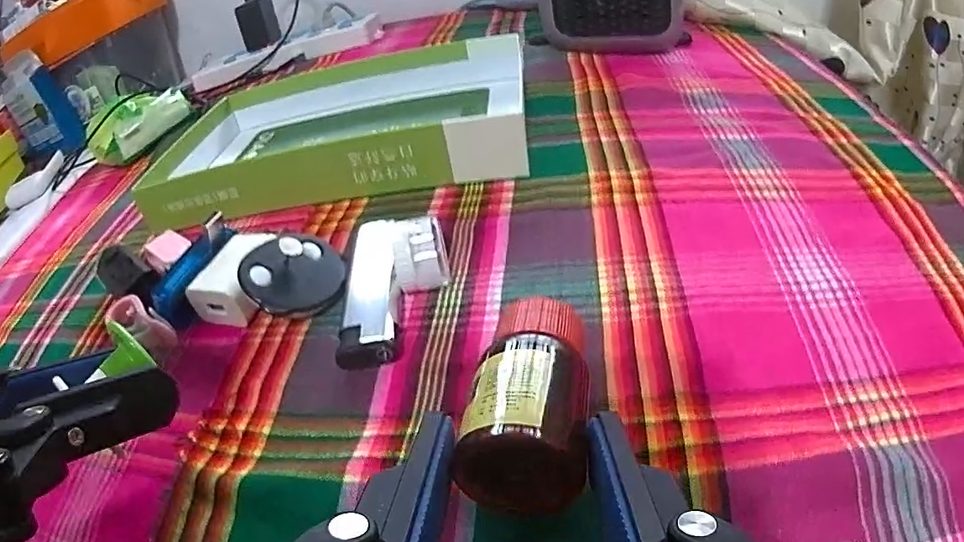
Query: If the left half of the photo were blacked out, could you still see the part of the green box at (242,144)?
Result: no
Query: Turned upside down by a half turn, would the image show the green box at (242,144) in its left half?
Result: no
